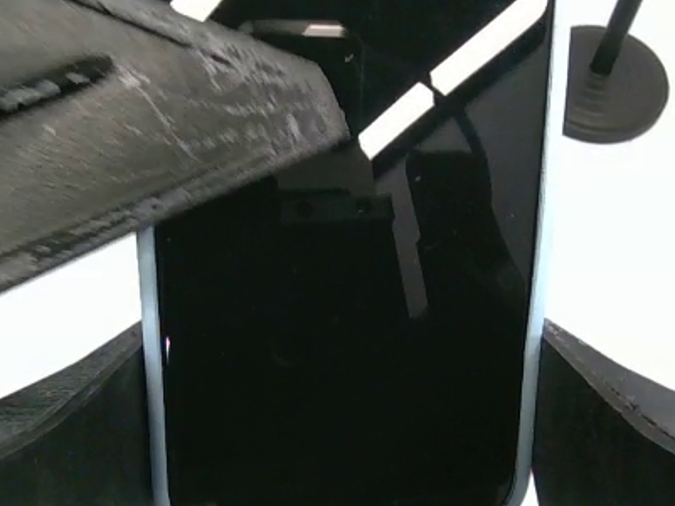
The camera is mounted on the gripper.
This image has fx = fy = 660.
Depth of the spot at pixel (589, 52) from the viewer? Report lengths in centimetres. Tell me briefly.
About 51.4 centimetres.
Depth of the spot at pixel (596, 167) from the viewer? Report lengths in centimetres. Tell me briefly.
About 48.5 centimetres.
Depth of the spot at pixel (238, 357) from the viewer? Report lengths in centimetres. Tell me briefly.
About 12.0 centimetres.
